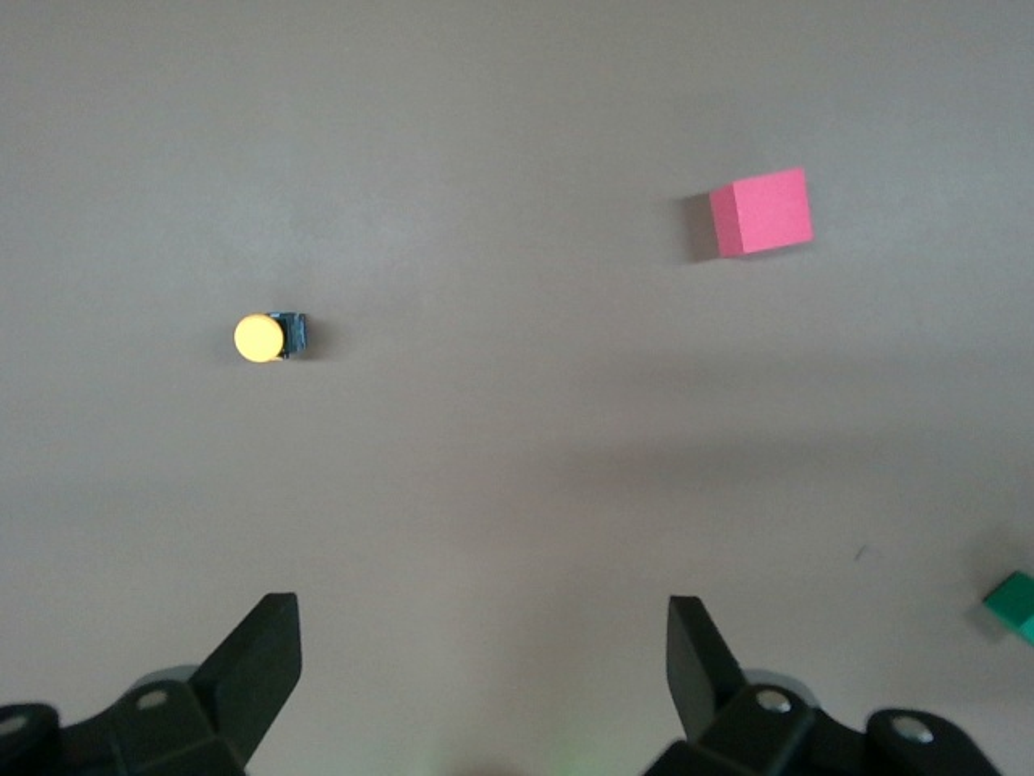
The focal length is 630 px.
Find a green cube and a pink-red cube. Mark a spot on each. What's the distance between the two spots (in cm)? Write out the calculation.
Green cube: pixel (1010, 598), depth ≈ 62.2 cm
Pink-red cube: pixel (763, 214), depth ≈ 51.3 cm
Offset across the image ≈ 45.7 cm
Depth offset = 62.2 − 51.3 = 10.9 cm
Straight-line distance = √(offset across the image² + depth offset²) = √(45.7² + 10.9²) = 47.0 cm
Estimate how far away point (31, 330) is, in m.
0.576
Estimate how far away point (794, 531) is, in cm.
62.4
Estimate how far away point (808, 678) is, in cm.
65.2
